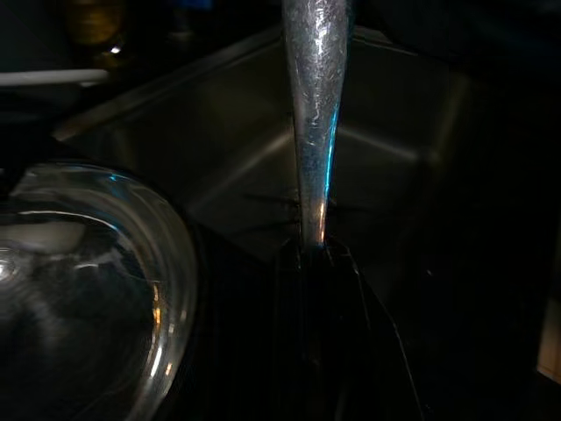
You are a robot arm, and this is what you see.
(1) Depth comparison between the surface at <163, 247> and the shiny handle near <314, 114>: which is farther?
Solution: surface at <163, 247>
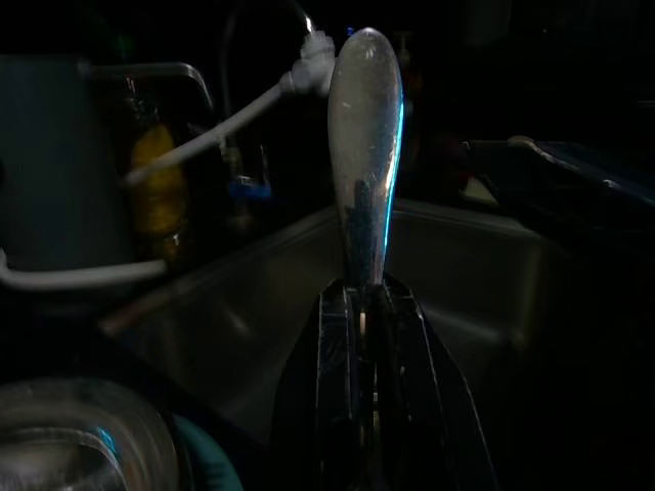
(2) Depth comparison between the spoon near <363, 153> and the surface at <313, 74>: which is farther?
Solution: surface at <313, 74>
